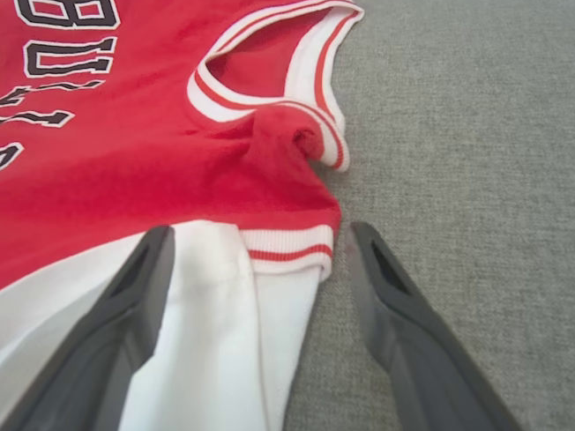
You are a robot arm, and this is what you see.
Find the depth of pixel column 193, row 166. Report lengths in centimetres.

15

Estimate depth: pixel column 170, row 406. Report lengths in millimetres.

108

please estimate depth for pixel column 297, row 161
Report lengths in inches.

5

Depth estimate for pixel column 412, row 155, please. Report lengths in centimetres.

16

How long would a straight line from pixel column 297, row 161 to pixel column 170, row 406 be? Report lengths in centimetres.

8

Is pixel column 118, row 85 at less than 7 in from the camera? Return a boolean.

False

